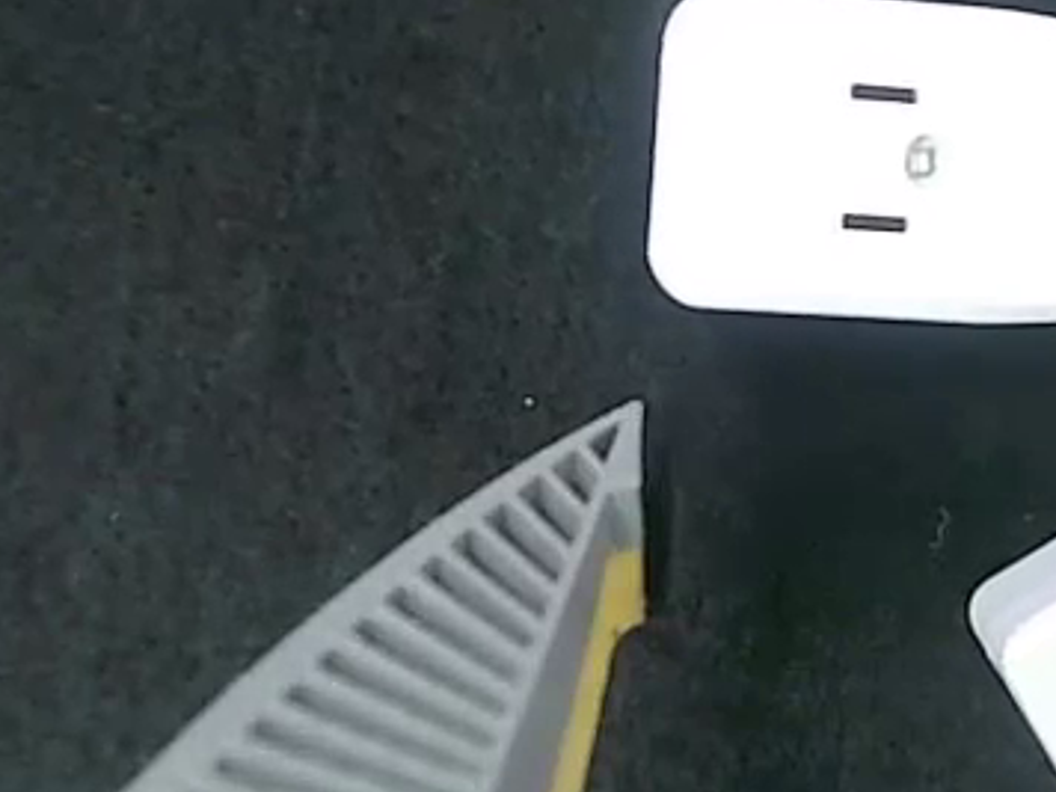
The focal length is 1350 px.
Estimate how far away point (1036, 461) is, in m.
0.146
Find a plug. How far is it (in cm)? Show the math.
Location: (882, 158)
Edges: (933, 318), (954, 4)
Apparent span = sqrt((954 - 933)^2 + (318 - 4)^2) = 315 px
Physical span ≈ 2.9 cm
Distance from the camera = focal length * physical span / apparent span = 1350 * 2.9 / 315 = 12.4 cm
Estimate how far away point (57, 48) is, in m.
0.142
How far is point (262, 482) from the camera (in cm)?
14.5
